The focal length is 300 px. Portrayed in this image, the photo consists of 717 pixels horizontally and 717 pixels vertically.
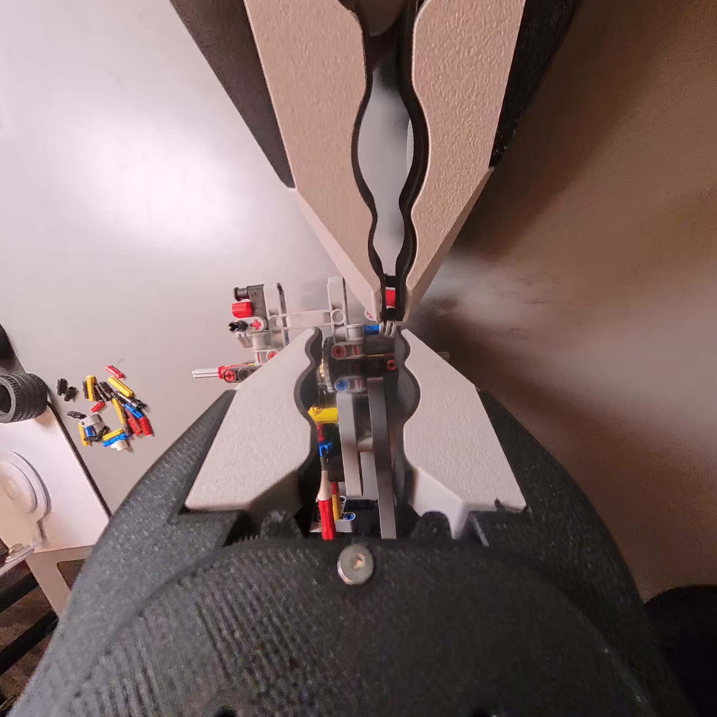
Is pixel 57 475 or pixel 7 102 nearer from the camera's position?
pixel 7 102

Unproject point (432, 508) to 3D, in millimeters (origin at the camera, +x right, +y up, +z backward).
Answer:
(17, -34, -69)

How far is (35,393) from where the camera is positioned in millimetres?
273

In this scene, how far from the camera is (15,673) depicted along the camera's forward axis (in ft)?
6.03

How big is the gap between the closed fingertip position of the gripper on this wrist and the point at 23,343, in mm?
333

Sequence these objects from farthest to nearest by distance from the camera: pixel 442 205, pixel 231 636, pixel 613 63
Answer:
1. pixel 613 63
2. pixel 442 205
3. pixel 231 636

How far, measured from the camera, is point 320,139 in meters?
0.08

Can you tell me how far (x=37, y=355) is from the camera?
275mm

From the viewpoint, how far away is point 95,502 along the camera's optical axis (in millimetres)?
298

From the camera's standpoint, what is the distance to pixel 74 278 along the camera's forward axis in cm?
23.9

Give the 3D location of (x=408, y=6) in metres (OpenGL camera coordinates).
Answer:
(0.011, 0.081, -0.069)

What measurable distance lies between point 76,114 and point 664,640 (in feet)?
1.53

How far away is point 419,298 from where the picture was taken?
12.5 cm

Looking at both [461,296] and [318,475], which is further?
[461,296]

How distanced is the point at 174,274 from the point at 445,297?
184 millimetres

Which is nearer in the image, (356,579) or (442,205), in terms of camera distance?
(356,579)

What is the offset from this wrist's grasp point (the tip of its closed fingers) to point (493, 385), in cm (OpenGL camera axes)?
(7.4, -2.9, -1.3)

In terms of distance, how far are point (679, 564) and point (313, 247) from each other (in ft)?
0.86

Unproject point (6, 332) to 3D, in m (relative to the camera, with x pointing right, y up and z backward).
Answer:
(-0.328, 0.025, -0.280)

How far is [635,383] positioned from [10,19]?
43.8 centimetres

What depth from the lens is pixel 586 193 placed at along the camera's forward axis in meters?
0.13

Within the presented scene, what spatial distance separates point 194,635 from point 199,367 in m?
0.21

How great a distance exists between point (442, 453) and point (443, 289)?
109mm

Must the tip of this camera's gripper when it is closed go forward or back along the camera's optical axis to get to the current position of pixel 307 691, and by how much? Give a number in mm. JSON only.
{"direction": "back", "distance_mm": 115}

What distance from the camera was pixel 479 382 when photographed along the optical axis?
167 mm

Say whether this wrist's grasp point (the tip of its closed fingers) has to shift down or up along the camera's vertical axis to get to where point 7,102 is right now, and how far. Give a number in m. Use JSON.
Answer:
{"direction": "up", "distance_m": 0.170}

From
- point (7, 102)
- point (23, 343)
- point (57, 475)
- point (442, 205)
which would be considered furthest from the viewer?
point (57, 475)
